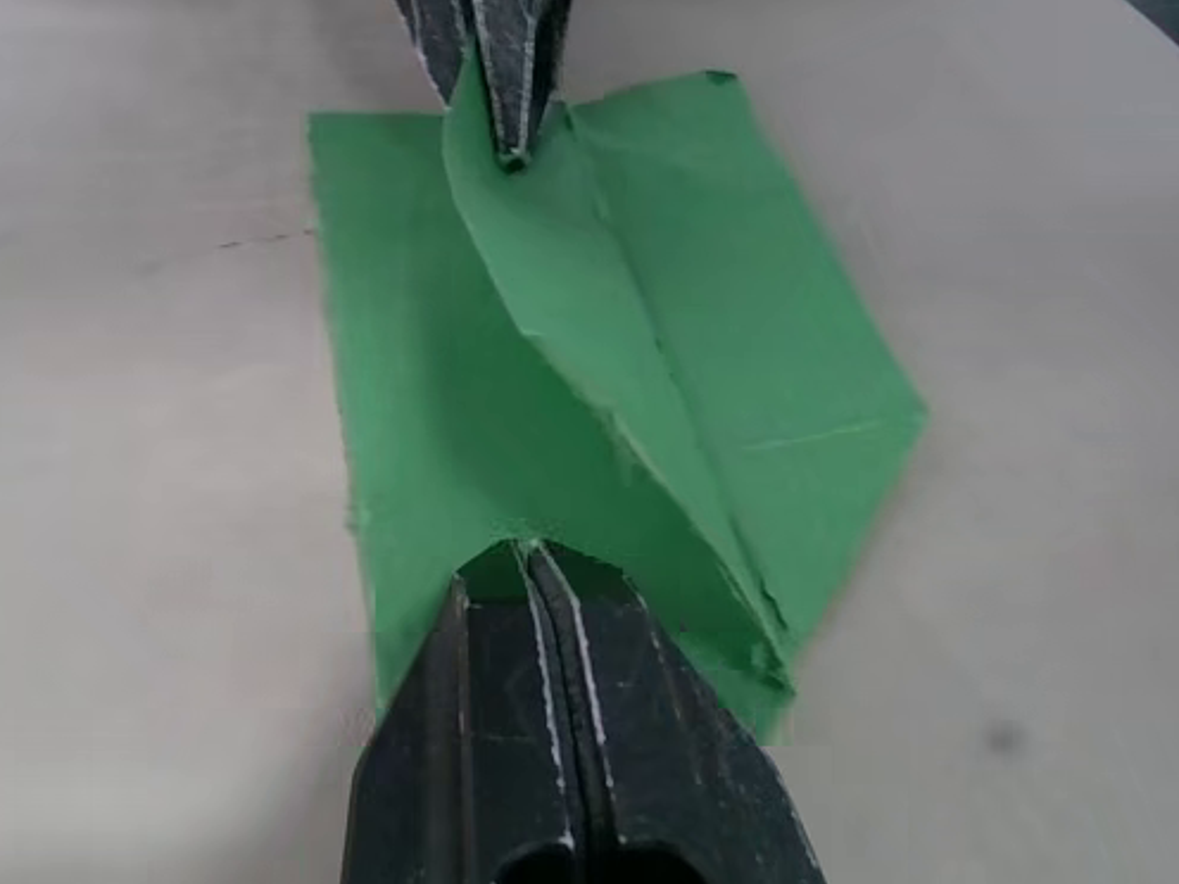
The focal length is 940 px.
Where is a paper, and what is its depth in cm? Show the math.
Location: (654, 381)
Edges: (344, 435), (902, 373)
Size in pixels = √((902 - 344)² + (435 - 373)²) = 561 px
Actual size ≈ 7.3 cm
Depth = focal length · actual size / size in pixels = 940 · 7.3 / 561 = 12.2 cm
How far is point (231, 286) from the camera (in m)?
0.122
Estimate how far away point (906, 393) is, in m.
0.120
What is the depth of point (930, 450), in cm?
11.5
